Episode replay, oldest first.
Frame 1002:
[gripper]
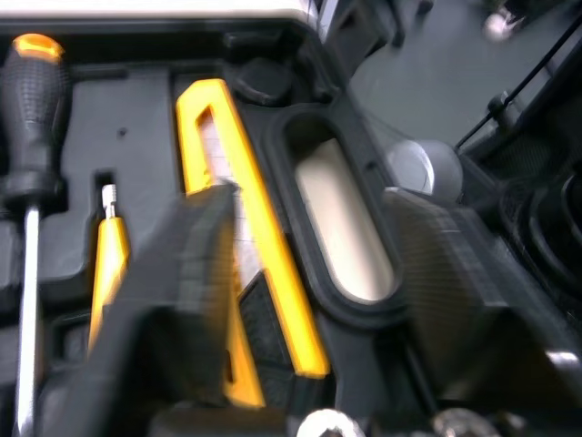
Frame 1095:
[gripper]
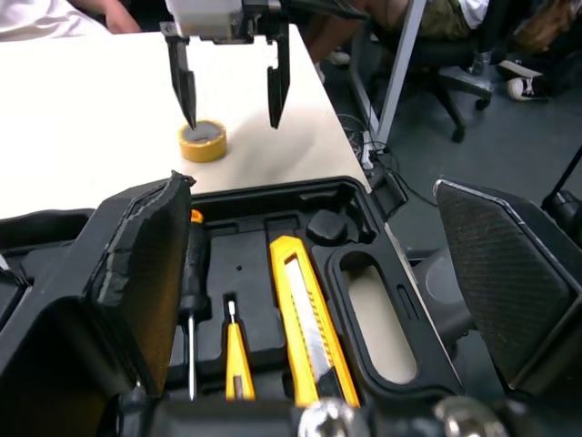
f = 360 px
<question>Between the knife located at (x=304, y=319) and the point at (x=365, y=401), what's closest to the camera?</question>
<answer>the point at (x=365, y=401)</answer>
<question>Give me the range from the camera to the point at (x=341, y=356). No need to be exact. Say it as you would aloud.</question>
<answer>twenty-one centimetres</answer>
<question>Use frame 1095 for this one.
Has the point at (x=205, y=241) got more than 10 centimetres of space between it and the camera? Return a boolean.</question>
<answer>true</answer>
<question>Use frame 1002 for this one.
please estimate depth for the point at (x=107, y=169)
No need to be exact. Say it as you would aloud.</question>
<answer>fifteen centimetres</answer>
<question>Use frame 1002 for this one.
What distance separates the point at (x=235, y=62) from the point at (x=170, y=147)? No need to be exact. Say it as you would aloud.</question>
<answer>seven centimetres</answer>
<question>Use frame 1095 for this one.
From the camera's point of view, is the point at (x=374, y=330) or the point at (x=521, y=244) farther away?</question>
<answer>the point at (x=374, y=330)</answer>
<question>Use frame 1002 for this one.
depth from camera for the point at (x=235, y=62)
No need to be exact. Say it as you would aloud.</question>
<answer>nineteen centimetres</answer>
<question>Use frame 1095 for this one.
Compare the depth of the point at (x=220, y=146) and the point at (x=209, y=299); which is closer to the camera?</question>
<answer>the point at (x=209, y=299)</answer>
